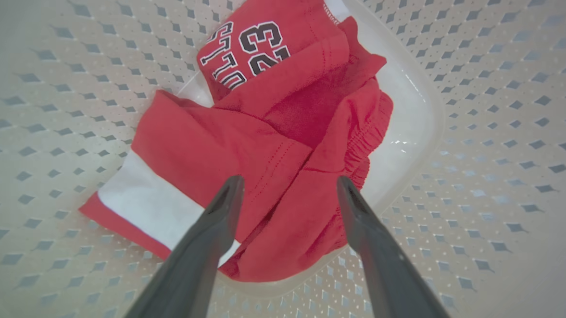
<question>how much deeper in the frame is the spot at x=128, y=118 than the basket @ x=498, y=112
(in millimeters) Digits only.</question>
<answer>27</answer>
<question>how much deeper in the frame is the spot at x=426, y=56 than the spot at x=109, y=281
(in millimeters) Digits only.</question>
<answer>51</answer>
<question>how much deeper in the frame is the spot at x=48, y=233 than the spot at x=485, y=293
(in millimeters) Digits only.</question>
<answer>21</answer>
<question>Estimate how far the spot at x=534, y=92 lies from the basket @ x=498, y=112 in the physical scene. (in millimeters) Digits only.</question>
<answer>21</answer>
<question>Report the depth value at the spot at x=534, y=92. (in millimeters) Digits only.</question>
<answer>123</answer>
